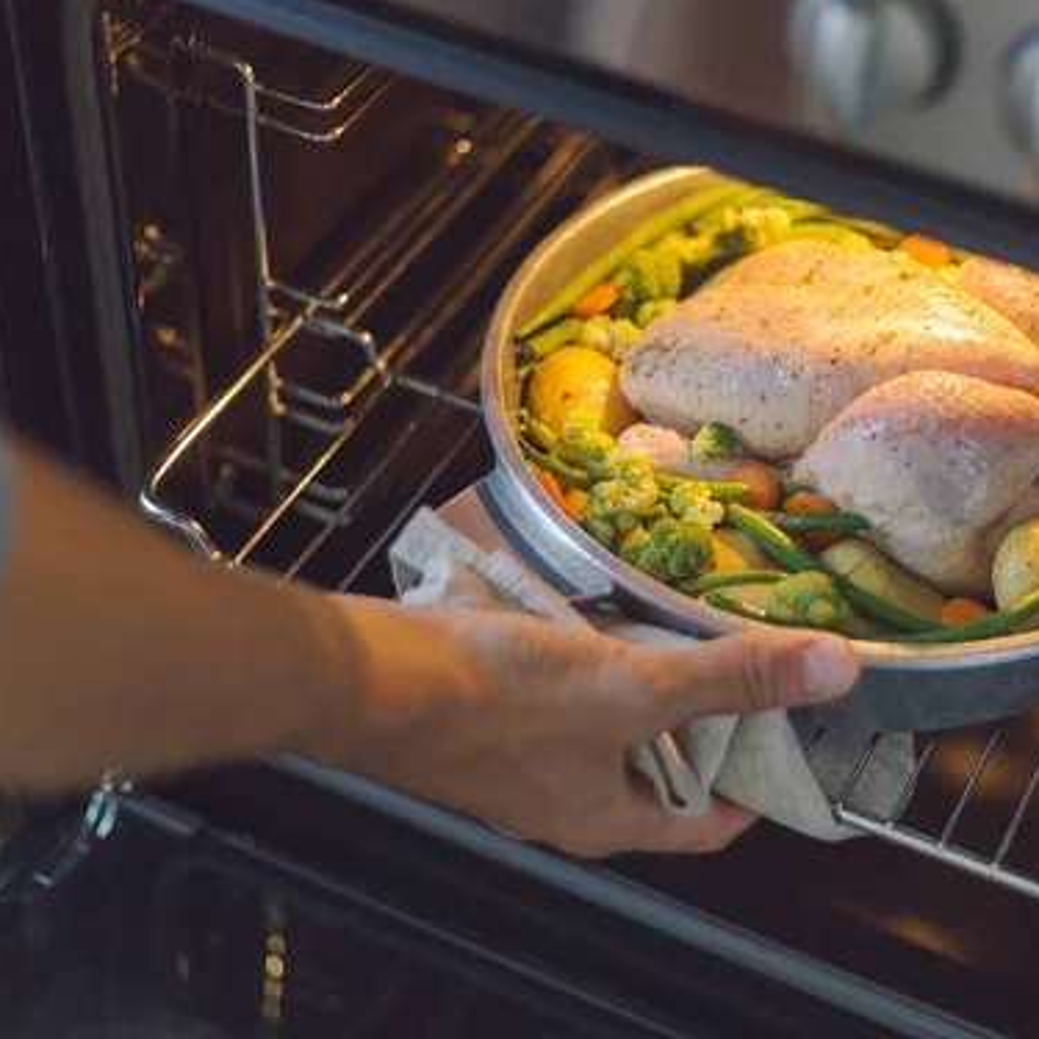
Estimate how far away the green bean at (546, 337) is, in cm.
114.6
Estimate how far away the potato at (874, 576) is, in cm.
103.8
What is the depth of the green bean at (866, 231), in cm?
124.4
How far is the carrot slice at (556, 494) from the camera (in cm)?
106.9
